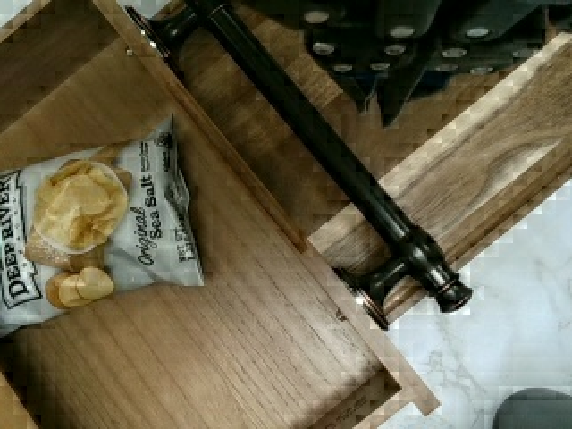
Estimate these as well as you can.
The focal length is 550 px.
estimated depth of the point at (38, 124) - 44.8 centimetres
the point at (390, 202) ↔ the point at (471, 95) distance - 13.1 centimetres
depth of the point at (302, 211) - 43.8 centimetres
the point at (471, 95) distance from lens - 43.2 centimetres
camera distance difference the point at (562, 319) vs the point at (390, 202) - 6.3 centimetres
